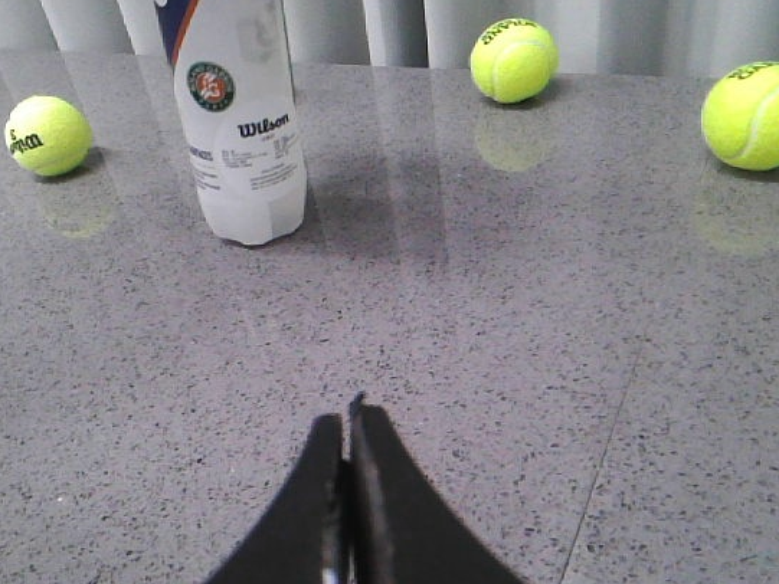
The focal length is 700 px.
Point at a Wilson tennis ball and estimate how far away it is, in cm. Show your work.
Pixel: (46, 134)
Opposite edges: (32, 170), (63, 100)
Size in the image = √((63 - 32)² + (170 - 100)²) = 77 px
True size ≈ 6.4 cm
Depth = focal length × true size / size in the image = 700 × 6.4 / 77 = 58.2 cm
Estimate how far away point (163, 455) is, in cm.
32.6
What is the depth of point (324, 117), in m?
0.632
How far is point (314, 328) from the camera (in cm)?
38.5
